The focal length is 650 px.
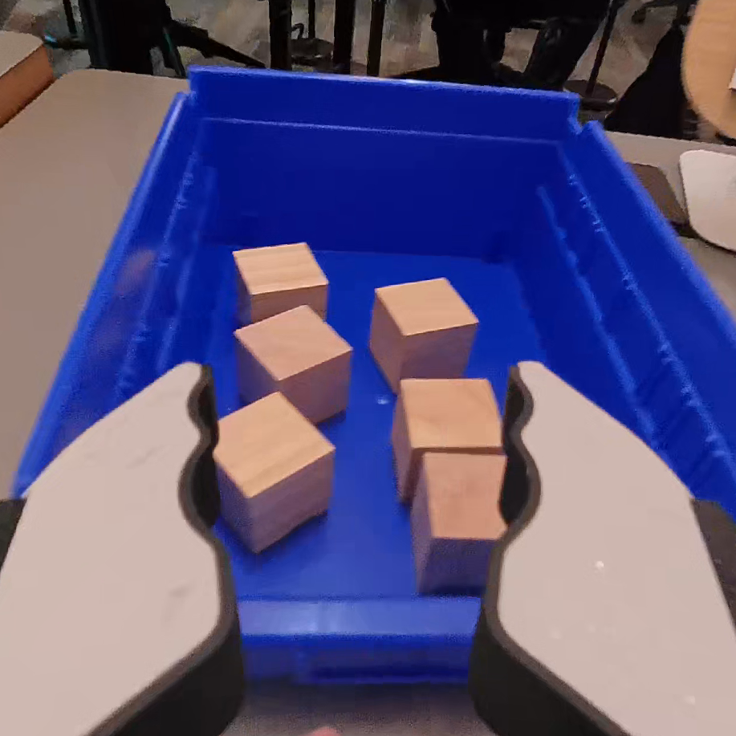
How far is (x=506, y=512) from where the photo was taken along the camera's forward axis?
107mm

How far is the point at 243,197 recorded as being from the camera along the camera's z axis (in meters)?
0.40

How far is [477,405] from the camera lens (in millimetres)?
271

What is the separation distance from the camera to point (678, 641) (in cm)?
6.8

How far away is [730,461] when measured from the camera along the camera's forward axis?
0.692ft

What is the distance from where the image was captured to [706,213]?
1.640 ft

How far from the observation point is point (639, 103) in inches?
78.71

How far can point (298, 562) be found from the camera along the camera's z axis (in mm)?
252

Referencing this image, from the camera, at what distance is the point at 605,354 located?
0.29 meters
